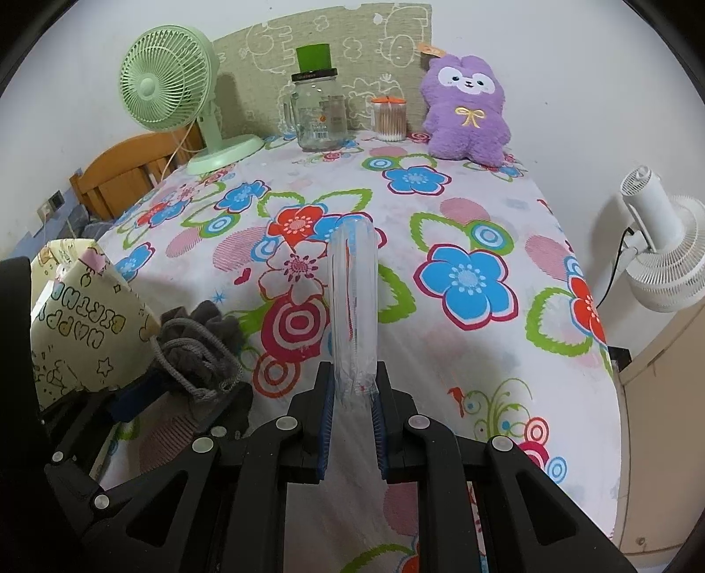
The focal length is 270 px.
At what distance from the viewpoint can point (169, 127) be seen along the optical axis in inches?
12.83

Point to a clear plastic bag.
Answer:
[355,309]

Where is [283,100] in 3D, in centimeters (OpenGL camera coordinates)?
(-14.3, 43.0, -44.8)

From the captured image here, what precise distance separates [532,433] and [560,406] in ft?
0.09

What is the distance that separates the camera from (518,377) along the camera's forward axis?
13.6 centimetres

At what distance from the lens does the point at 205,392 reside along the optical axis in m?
0.12

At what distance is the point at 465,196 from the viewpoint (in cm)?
26.9

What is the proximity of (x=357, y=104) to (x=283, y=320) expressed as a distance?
47.9 centimetres

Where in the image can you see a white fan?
(666, 247)

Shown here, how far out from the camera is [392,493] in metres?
0.11

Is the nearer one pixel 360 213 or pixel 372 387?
pixel 372 387

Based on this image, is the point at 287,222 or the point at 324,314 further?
the point at 287,222

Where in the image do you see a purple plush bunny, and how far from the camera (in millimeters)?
[465,110], 293 millimeters

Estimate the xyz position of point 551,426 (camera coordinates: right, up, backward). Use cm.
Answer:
(11.7, -7.2, -11.3)

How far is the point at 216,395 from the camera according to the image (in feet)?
0.42

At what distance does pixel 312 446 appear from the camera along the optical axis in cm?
7.2

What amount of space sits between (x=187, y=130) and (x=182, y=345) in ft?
2.19

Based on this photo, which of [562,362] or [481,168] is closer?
[562,362]

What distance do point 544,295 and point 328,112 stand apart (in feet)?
1.26

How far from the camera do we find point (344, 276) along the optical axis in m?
0.13
